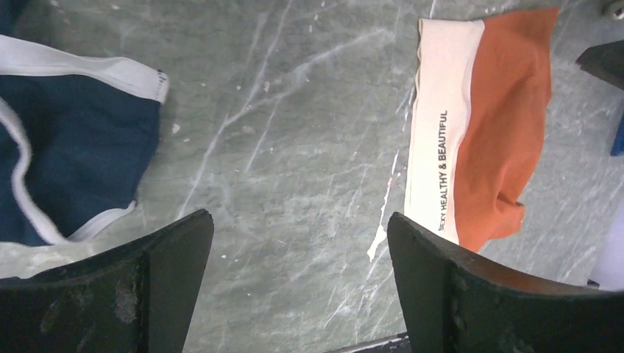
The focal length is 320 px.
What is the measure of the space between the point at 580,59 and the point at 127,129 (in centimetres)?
31.3

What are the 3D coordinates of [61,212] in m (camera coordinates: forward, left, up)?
(0.175, 0.139, -0.019)

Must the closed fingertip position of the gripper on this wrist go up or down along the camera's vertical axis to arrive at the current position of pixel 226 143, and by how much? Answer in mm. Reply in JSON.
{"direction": "up", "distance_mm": 42}

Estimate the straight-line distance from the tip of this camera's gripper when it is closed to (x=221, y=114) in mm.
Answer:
104

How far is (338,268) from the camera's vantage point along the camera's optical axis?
30.3cm

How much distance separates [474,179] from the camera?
0.36m

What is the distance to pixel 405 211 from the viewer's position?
0.33m

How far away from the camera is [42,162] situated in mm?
152

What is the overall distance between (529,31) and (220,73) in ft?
1.04

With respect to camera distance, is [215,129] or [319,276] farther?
[319,276]

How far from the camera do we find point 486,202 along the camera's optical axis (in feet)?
1.21

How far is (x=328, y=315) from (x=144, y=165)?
0.23 meters

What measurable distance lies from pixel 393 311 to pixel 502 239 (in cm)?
19.5

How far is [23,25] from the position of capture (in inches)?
6.19

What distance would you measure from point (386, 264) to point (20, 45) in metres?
0.32

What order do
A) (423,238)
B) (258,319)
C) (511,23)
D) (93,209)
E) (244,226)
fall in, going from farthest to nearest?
(511,23) > (258,319) > (244,226) > (93,209) > (423,238)

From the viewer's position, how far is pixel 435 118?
12.14 inches

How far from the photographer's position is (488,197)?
0.37 m

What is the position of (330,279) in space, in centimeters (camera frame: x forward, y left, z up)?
(30.2, -1.8, -9.6)

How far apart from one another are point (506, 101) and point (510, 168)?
0.08 m

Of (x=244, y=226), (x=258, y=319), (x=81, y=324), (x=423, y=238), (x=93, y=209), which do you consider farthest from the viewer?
(x=258, y=319)

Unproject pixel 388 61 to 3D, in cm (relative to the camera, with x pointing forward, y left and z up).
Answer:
(26.5, -6.5, 9.8)

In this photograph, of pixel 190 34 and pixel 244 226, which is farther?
pixel 244 226

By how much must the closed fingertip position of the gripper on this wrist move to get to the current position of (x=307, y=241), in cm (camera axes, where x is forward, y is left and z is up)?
(12.7, -0.3, -3.7)

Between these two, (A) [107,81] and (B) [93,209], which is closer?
(A) [107,81]

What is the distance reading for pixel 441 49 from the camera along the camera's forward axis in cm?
28.7

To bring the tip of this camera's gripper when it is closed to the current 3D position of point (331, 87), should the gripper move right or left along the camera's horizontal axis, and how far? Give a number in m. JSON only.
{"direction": "right", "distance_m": 0.022}
